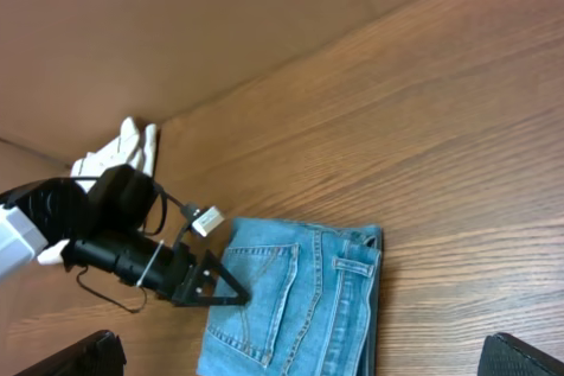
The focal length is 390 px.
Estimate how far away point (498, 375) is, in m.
0.09
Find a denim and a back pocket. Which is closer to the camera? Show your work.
Denim: pixel (287, 359), depth ≈ 41.5 cm
Back pocket: pixel (242, 325), depth ≈ 46.7 cm
Comparison: 41.5 < 46.7
Closer to the camera: denim
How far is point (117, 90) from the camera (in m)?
0.74
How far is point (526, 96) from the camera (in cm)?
43.2
